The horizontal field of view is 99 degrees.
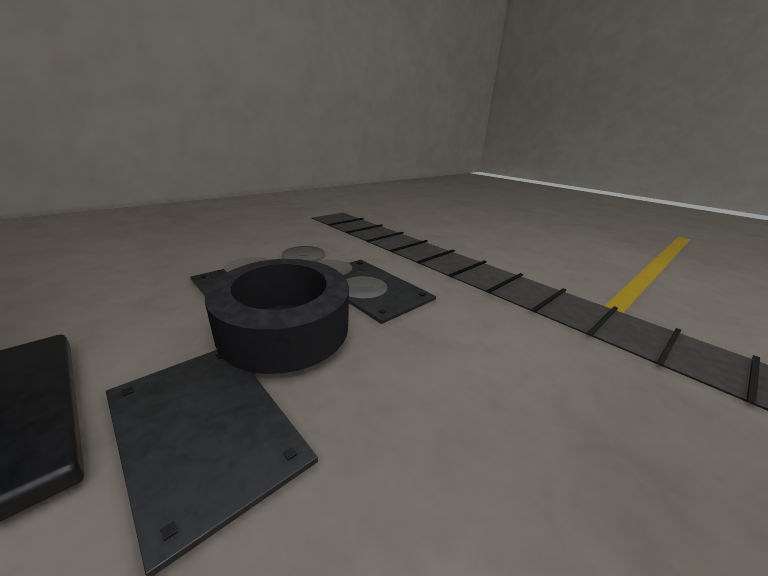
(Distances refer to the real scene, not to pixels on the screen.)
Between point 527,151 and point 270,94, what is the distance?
5.132m

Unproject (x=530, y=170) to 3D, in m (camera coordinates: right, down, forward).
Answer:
(3.037, -2.436, 6.818)

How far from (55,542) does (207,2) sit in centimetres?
449.8

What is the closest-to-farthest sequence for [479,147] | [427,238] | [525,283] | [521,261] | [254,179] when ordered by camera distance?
[525,283], [521,261], [427,238], [254,179], [479,147]

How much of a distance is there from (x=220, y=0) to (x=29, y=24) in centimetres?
164.2

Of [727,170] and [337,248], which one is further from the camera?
[727,170]

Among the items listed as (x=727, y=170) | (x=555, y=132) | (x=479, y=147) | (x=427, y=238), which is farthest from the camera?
(x=479, y=147)

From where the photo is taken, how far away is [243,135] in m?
4.042

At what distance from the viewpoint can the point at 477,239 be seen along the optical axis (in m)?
3.060

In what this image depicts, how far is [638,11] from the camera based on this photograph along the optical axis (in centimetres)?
501.4

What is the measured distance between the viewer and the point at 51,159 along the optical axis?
9.957 feet

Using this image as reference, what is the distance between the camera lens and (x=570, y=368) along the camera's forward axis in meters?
1.453

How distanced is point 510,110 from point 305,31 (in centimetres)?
451.3

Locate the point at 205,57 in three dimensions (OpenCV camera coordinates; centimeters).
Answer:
(-191.1, -246.8, 352.1)

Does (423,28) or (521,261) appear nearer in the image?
(521,261)

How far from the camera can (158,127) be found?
346.8 centimetres

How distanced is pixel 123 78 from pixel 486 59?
6122 millimetres

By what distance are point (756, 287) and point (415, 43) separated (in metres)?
5.298

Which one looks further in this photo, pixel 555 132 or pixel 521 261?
pixel 555 132

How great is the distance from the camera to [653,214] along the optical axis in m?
4.373

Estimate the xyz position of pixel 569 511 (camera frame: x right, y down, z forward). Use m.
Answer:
(0.511, 0.616, 0.906)

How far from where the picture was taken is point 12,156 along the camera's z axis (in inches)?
113.09

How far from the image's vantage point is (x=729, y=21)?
4.403 meters
